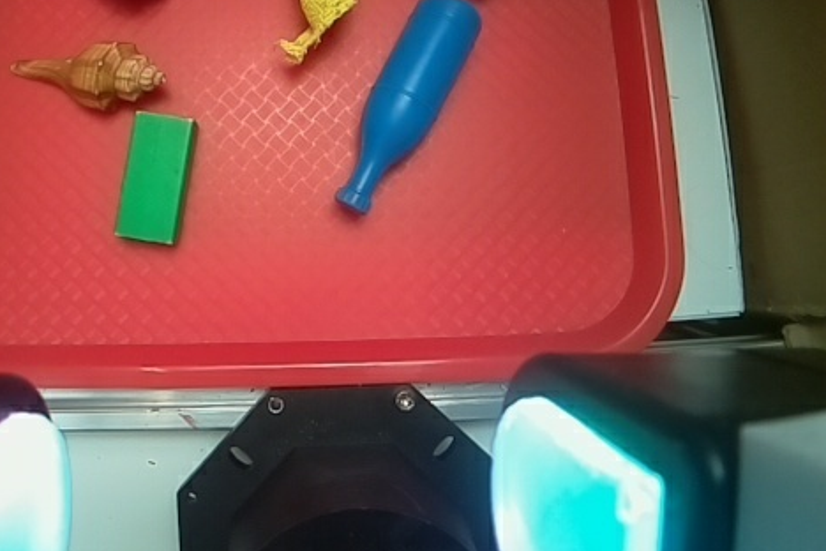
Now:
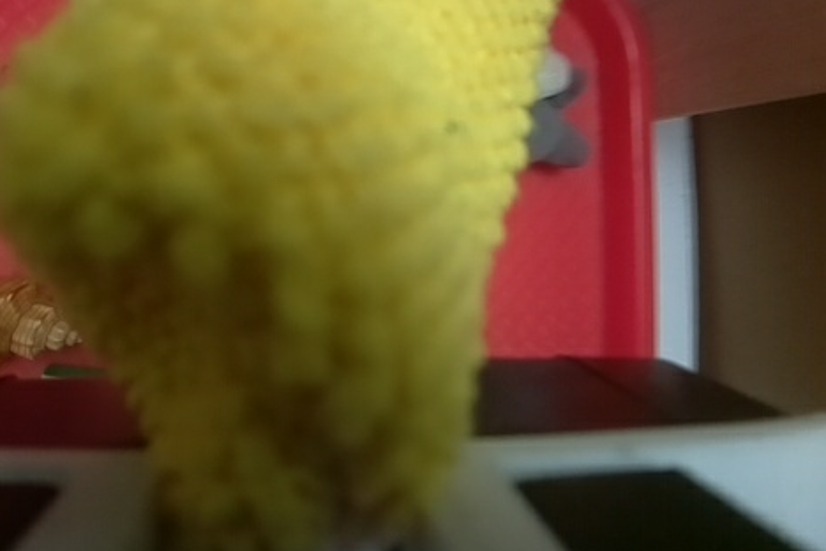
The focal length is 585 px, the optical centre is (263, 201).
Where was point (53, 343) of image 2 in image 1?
[145, 80]
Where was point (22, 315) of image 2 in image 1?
[123, 58]
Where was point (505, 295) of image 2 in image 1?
[518, 77]
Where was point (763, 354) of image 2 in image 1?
[781, 122]
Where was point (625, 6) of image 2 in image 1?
out of view
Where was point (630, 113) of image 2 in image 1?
out of view
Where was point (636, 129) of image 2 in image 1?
out of view
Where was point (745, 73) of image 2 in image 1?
out of view
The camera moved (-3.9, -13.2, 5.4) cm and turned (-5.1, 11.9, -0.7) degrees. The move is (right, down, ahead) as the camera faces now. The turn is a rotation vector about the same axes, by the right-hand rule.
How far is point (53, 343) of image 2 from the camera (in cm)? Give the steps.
Same point in image 1: (145, 80)
Lens distortion: small
With the camera's turn undone = (145, 80) rotated by (5.1, -11.9, 0.7) degrees = (8, 12)
Parallax in y = 12 - 343 = -331 px
Pixels from centre = 12 - 201 = -189 px
Depth = (focal length * move down - pixels from centre * move ahead) / parallax = (585 * (-13.2) - (-189) * 5.4) / (-331) = (-7722 - (-1020.6)) / (-331) = -6701.4 / (-331) = 20.2 cm
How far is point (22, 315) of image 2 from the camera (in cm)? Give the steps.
Same point in image 1: (123, 58)
Lens distortion: small
With the camera's turn undone = (123, 58) rotated by (5.1, -11.9, 0.7) degrees = (-18, -15)
Parallax in y = -15 - 315 = -330 px
Pixels from centre = -15 - 201 = -216 px
Depth = (focal length * move down - pixels from centre * move ahead) / parallax = (585 * (-13.2) - (-216) * 5.4) / (-330) = (-7722 - (-1166.4)) / (-330) = -6555.6 / (-330) = 19.9 cm
